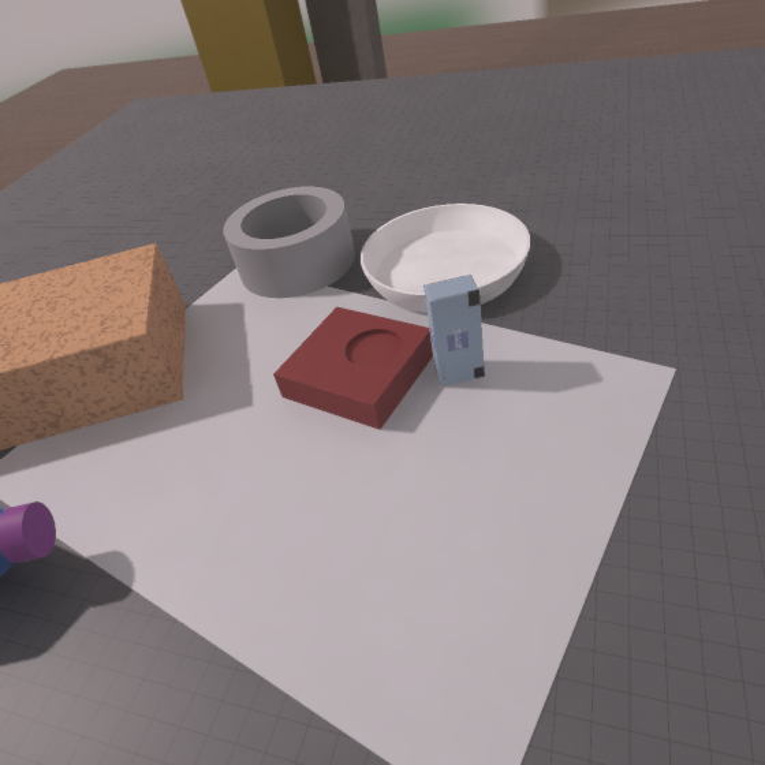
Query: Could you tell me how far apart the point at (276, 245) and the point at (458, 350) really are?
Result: 18.8 cm
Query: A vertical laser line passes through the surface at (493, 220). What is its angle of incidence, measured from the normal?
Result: 71 deg
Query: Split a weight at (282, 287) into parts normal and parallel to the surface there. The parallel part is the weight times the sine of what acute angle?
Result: 90 deg
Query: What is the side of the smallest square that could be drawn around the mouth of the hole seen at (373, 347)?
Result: 3.9 cm
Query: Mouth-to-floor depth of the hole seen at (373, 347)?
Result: 0.4 cm
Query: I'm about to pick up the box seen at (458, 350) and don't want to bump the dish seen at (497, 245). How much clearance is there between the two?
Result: 5.0 cm
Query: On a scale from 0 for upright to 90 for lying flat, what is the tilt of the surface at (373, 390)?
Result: 89 deg
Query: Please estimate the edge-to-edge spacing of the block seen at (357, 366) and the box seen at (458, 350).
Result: 0.8 cm
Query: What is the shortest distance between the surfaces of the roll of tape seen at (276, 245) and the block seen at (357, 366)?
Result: 6.4 cm
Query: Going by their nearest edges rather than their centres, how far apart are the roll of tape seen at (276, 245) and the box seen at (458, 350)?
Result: 14.9 cm
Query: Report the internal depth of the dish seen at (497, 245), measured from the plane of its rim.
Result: 2.1 cm
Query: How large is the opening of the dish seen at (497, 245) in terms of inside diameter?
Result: 13.2 cm
